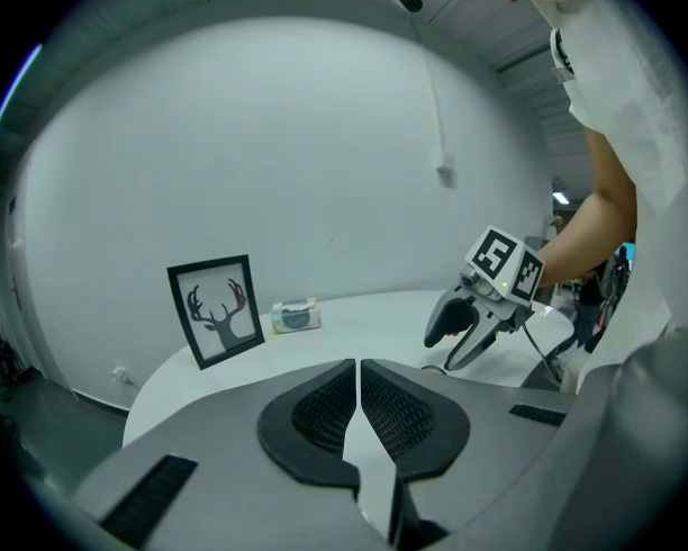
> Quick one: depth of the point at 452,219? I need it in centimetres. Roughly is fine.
70
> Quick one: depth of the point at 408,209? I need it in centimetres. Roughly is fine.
64
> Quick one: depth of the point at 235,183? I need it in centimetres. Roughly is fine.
48
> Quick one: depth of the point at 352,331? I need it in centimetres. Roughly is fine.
41
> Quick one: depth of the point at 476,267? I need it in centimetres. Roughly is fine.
19
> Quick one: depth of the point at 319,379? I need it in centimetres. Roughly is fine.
8
